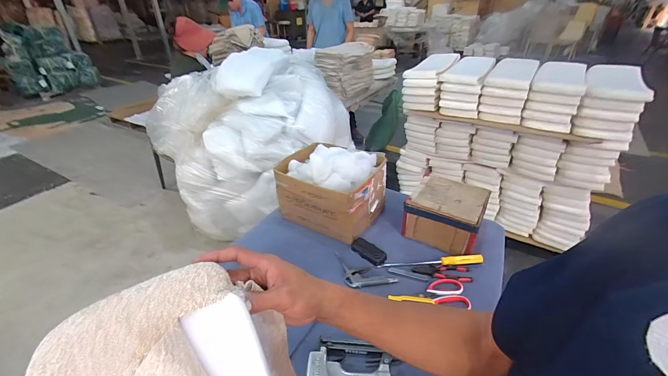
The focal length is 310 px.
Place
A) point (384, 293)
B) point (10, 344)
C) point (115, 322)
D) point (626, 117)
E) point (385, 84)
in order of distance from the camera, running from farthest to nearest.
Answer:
point (385, 84), point (10, 344), point (626, 117), point (384, 293), point (115, 322)

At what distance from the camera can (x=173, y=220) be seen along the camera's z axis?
2303mm

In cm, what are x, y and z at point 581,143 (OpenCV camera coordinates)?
(113.3, -20.2, 139.7)

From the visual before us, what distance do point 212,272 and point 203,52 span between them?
2.517 meters

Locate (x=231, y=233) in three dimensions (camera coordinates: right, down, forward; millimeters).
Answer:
(-650, 291, 1938)

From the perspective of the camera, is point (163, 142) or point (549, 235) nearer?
point (163, 142)

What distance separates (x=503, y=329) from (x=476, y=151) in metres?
1.599

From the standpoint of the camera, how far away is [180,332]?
0.281 m

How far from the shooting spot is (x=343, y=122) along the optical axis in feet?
6.055

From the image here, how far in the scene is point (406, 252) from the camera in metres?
0.919

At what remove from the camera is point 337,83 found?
2.226 meters

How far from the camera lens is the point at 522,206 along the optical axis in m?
1.788

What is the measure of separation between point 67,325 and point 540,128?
175.1cm

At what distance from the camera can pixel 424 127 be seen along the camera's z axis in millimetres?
1859

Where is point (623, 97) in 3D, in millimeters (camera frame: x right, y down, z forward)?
(1190, -370, 1255)

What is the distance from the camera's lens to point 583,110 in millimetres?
1337

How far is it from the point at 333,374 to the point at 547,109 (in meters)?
1.449

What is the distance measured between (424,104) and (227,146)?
1.123 meters

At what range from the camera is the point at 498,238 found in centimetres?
93.1

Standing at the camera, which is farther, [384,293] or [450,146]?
[450,146]

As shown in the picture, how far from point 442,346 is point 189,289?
0.966 feet

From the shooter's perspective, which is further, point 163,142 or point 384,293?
point 163,142

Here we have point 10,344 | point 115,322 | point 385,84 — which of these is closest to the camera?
point 115,322
